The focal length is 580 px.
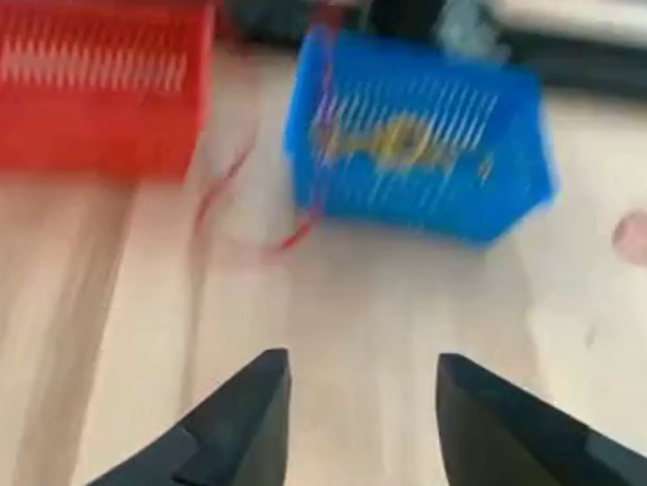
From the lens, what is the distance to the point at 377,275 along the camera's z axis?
340mm

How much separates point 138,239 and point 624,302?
0.964ft

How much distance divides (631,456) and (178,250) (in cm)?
28.7

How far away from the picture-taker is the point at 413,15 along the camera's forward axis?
0.435m

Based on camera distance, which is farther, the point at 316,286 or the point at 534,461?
the point at 316,286

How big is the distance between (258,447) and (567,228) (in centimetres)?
36.4

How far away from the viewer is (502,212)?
0.333 meters

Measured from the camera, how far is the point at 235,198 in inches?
14.12

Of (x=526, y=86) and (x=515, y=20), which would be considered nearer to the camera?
(x=526, y=86)

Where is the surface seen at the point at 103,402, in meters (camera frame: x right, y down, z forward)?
(-0.104, 0.075, 0.268)

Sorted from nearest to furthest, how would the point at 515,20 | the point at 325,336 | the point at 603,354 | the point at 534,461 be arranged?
the point at 534,461, the point at 325,336, the point at 603,354, the point at 515,20

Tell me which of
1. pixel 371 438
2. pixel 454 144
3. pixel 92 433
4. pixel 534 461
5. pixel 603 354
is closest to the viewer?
pixel 534 461

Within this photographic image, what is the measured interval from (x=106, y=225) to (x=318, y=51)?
0.172 metres

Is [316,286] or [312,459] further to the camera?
[316,286]

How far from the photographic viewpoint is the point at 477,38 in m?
0.466

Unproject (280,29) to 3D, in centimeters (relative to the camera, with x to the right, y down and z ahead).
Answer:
(-3.2, -15.7, 43.8)

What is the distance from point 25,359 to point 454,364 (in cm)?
24.4

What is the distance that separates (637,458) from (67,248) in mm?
307

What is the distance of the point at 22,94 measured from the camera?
378 mm

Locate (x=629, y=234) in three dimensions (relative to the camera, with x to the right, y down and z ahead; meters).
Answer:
(0.207, -0.006, 0.397)

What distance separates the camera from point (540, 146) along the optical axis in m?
0.346

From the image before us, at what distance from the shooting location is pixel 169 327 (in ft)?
0.977

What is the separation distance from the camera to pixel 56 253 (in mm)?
314
